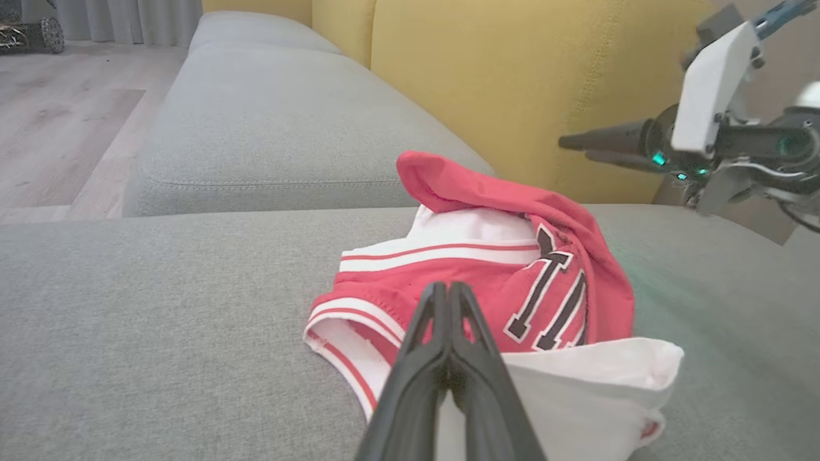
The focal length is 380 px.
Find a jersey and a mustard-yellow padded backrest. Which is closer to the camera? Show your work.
Jersey: at (502, 237), depth ≈ 27.0 cm
Mustard-yellow padded backrest: at (530, 49), depth ≈ 64.8 cm
Comparison: 27.0 < 64.8
Closer to the camera: jersey
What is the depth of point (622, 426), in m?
0.14
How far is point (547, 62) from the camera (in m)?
0.62
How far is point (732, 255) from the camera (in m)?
0.45
